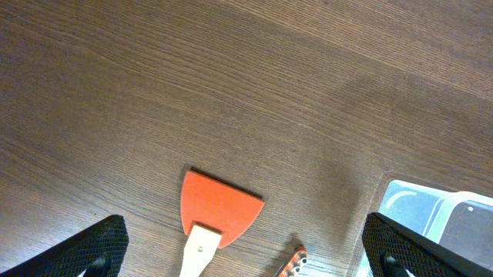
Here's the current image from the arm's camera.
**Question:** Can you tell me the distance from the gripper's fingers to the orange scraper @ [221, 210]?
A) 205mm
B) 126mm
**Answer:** A)

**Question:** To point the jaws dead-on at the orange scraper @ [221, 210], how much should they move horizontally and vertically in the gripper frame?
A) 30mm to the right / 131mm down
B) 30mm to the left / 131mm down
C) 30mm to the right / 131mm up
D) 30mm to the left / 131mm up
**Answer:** B)

